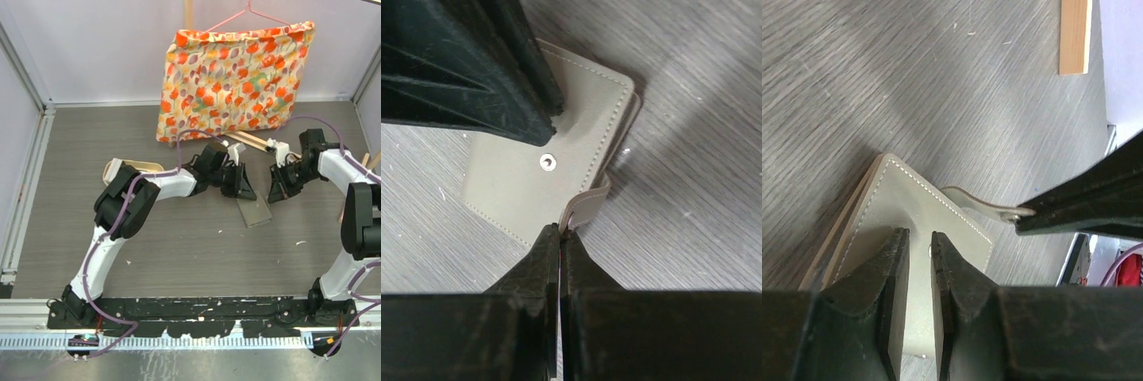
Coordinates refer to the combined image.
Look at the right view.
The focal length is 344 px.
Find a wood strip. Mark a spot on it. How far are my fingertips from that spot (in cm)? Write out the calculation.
Where the fingertips would meet: pixel (917, 234), depth: about 14.9 cm
Wood strip: pixel (1073, 36), depth: about 30.8 cm
Forward = object depth - fingertip depth = 30.8 - 14.9 = 15.9 cm
Right of the fingertips: about 13.9 cm
Down from the fingertips: about -16.0 cm
Total distance = sqrt(forward^2 + right^2 + down^2) = sqrt(15.9^2 + 13.9^2 + (-16.0)^2) = 26.5 cm
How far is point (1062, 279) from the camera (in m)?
0.43
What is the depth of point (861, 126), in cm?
14.7
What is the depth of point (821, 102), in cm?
13.1
